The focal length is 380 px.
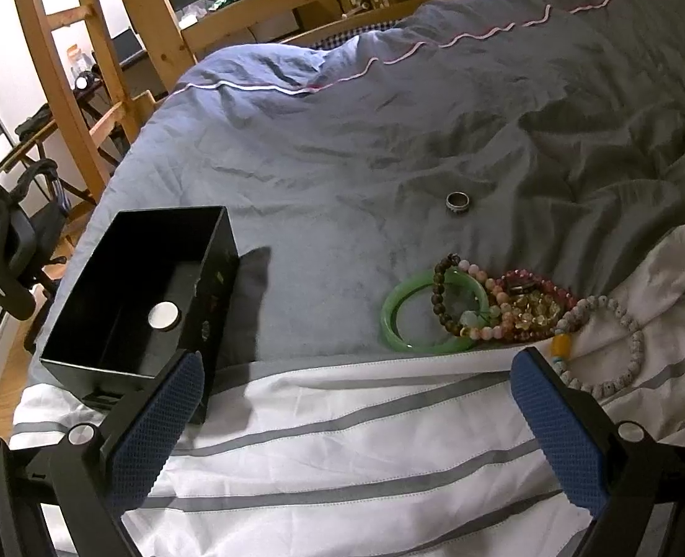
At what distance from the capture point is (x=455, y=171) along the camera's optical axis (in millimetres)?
326

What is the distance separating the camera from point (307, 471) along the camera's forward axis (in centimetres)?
19.9

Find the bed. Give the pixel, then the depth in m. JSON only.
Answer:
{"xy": [340, 464], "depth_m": 0.198}

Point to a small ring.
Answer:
[457, 201]

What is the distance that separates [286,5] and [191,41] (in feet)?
0.806

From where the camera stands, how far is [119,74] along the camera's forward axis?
0.713 m

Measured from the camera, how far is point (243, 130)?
0.475m

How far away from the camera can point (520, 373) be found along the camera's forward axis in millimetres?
103

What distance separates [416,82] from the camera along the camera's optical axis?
1.515 ft

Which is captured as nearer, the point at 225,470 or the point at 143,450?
the point at 143,450

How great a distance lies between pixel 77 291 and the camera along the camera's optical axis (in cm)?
25.8

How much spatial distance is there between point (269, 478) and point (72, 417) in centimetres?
17.3

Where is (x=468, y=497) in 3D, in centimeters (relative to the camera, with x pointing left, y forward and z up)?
(-5.8, 15.4, -10.6)

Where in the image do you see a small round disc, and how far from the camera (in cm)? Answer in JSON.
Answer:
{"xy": [163, 316], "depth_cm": 31.4}

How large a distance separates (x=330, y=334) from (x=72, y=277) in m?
0.313

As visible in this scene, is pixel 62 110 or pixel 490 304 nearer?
pixel 490 304

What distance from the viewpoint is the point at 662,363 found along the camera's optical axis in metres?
0.166

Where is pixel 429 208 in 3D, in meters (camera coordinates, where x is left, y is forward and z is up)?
(-0.074, 0.316, 0.059)

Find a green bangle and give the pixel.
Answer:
[429,312]

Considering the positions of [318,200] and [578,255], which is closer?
[578,255]

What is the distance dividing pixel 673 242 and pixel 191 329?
13.93 inches
